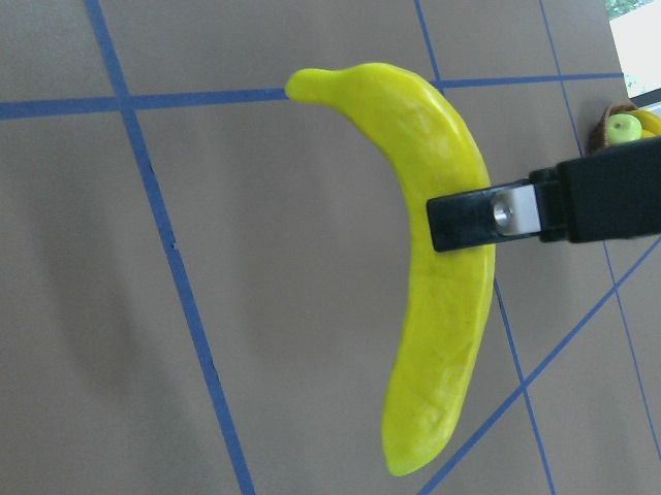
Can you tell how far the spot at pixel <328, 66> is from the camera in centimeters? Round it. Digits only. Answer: 46
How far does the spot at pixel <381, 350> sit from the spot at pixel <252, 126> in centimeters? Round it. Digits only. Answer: 23
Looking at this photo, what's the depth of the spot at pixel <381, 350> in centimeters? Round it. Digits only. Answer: 45
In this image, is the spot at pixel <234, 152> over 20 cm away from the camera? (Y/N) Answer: Y
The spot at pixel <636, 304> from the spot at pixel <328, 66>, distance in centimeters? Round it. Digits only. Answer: 83
